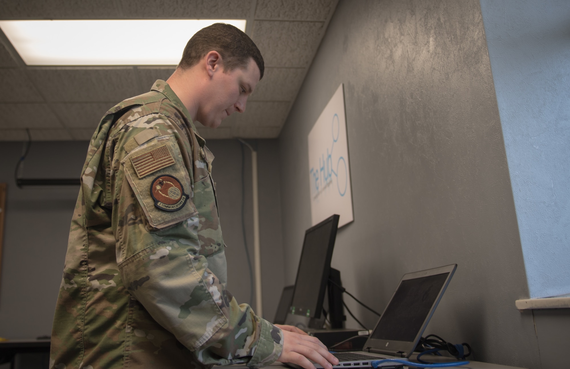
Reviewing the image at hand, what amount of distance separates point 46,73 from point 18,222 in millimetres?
1638

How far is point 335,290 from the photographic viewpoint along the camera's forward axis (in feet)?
6.21

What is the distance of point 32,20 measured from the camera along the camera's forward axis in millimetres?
2428

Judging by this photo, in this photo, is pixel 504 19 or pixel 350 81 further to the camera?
pixel 350 81

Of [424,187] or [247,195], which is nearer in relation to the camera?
[424,187]

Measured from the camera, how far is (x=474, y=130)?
115 centimetres

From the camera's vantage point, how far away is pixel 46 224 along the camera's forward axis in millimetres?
3941

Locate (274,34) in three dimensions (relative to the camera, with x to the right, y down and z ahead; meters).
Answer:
(-0.06, -0.87, 2.62)

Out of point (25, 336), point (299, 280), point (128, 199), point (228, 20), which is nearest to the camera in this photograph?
point (128, 199)

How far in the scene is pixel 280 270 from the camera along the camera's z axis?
4020 mm

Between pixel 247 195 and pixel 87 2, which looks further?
pixel 247 195

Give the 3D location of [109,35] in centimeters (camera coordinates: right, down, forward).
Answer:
(-100, -85, 257)

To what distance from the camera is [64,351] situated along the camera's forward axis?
842mm

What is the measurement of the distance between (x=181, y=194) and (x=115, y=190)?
0.43 ft

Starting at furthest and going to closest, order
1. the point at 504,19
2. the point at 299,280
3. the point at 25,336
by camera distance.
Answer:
the point at 25,336
the point at 299,280
the point at 504,19

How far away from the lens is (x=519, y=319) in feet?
3.28

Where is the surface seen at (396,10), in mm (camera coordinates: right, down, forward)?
(405, -633, 1653)

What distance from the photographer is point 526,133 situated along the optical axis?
1053 mm

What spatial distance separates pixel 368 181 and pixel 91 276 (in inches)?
50.2

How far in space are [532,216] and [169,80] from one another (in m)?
0.90

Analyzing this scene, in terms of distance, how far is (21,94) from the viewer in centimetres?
320

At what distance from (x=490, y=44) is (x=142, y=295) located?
0.97 metres

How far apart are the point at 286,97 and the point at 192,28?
107 cm
